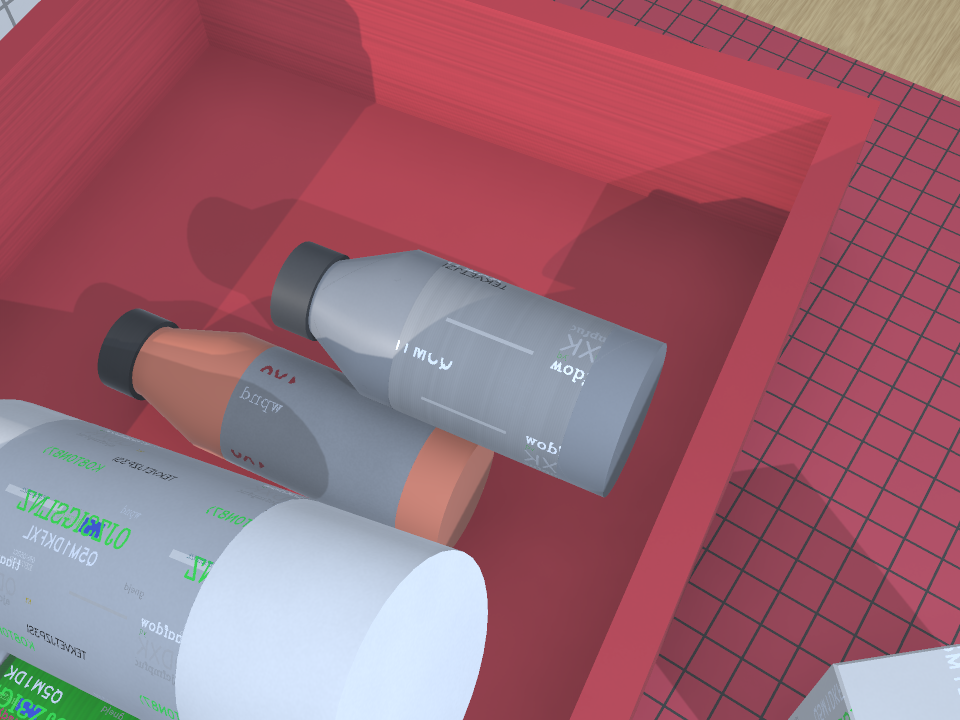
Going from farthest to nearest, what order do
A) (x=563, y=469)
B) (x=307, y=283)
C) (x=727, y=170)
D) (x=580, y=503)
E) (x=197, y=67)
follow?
(x=197, y=67) > (x=727, y=170) > (x=580, y=503) > (x=307, y=283) > (x=563, y=469)

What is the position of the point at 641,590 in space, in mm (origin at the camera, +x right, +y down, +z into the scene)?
(43, 61, 298)

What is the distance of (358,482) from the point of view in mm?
357

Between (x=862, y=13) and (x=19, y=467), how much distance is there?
5.270 feet

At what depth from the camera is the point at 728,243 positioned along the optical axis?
1.475 ft

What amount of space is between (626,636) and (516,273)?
18.7 centimetres

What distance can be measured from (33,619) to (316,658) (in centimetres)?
7.7

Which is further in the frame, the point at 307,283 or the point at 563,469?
the point at 307,283

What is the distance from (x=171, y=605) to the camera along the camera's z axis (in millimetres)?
234

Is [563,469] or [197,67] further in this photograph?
[197,67]

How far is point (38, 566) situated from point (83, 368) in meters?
0.184

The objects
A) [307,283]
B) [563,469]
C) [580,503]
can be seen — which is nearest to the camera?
[563,469]

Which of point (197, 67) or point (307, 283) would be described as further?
point (197, 67)

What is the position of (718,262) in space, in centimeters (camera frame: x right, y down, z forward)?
(9.4, -3.8, 44.5)

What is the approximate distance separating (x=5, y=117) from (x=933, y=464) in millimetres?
357

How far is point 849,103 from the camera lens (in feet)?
1.281

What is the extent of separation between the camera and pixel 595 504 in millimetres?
390

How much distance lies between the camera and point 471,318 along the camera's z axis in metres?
0.332

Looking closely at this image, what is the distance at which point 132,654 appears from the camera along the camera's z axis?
238 millimetres

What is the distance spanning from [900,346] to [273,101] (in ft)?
0.922

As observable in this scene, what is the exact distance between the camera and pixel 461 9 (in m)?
0.427

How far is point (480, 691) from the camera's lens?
356mm

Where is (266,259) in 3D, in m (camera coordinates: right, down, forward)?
(-0.085, -0.040, 0.449)
